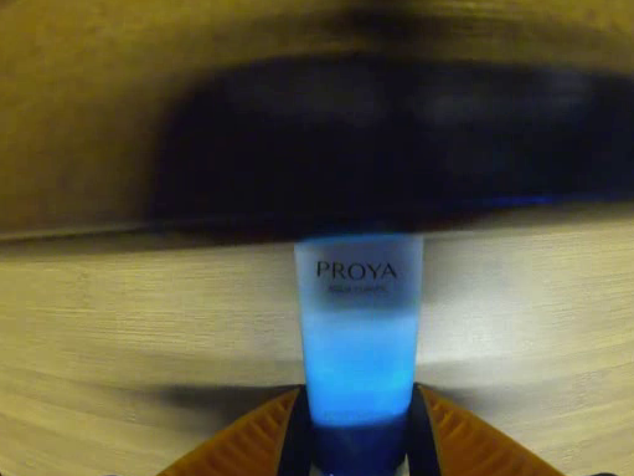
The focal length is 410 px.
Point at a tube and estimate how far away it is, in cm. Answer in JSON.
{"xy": [357, 358], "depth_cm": 10.6}
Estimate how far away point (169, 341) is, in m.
0.149
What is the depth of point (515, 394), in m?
0.149
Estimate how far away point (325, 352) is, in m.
0.107
